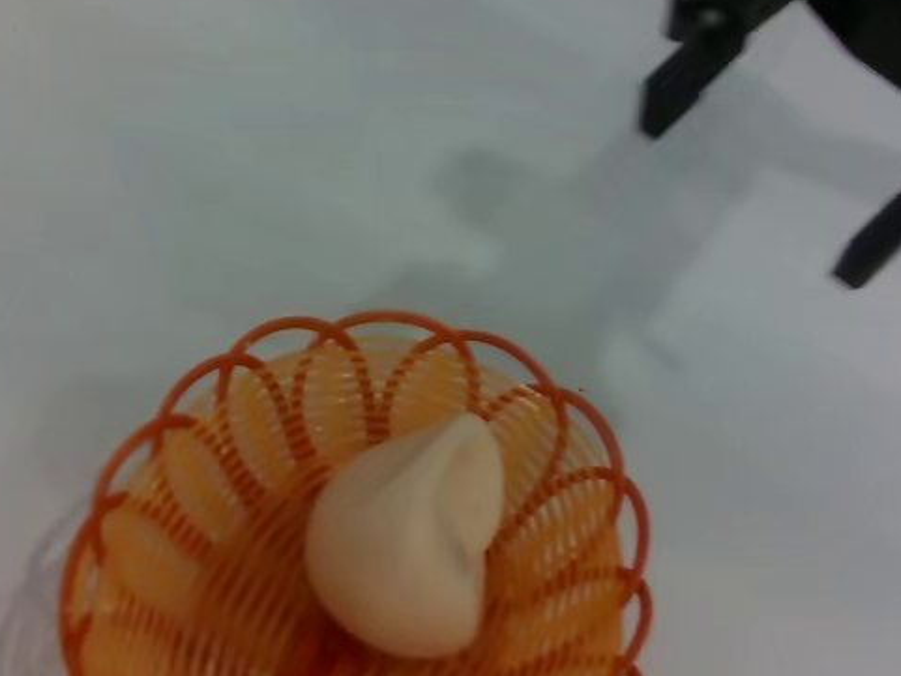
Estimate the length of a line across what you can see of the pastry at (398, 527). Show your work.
True size ≈ 4.7 cm
Edge pixels: (312, 509), (488, 546)
Size in pixels = √((488 − 312)² + (546 − 509)²) = 180 px
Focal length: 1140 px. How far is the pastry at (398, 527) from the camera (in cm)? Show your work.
Distance = focal length × true size ÷ size in pixels = 1140 × 4.7 ÷ 180 = 29.8 cm
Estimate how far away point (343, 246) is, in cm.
42.8
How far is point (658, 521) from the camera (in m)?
0.378
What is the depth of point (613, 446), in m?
0.335
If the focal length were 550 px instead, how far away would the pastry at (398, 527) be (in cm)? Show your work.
Distance = focal length × true size ÷ size in pixels = 550 × 4.7 ÷ 180 = 14.4 cm
